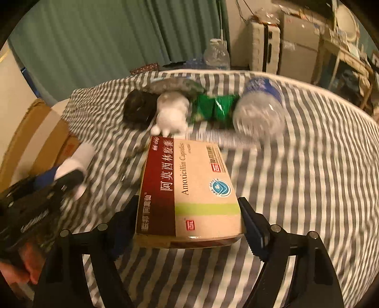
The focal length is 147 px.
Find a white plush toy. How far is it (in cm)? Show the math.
Pixel: (172, 113)
Opposite edges: (156, 111), (188, 116)
Apparent span = sqrt((188 - 156)^2 + (116 - 111)^2) = 32 px
Physical span ≈ 4.7 cm
Depth = focal length * physical span / apparent span = 147 * 4.7 / 32 = 21.6 cm
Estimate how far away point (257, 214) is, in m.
0.09
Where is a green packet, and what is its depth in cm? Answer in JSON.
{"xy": [213, 106], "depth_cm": 19.2}
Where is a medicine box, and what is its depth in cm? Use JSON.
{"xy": [189, 189], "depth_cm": 10.1}
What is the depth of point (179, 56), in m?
1.60
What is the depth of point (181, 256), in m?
0.13
